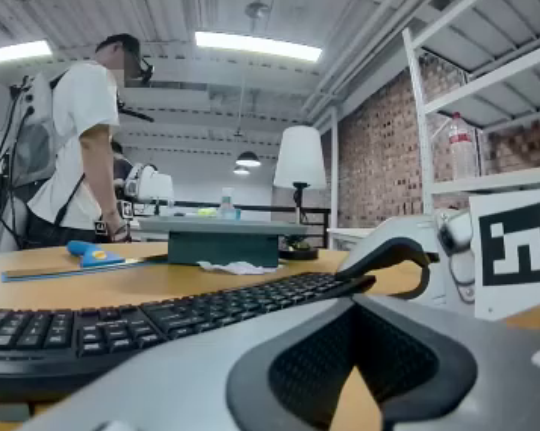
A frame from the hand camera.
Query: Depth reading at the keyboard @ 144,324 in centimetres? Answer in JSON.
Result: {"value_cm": 15}
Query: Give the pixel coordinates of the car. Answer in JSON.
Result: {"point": null}
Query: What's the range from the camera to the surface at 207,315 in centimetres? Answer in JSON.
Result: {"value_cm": 18}
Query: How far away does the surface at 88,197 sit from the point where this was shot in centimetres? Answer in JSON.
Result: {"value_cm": 73}
